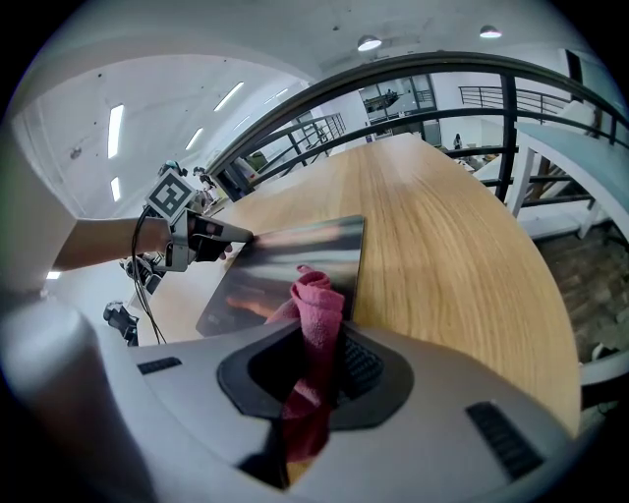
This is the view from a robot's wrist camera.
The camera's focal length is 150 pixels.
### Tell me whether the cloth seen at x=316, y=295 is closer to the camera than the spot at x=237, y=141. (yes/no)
Yes

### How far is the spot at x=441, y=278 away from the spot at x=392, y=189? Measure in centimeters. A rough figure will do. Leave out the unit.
15

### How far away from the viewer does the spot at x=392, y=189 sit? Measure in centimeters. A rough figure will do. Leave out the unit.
19

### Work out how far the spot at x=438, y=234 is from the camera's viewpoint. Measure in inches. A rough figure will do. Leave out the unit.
5

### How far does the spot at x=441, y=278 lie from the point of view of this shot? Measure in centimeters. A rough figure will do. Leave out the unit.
9

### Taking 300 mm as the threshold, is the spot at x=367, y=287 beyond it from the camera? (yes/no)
No

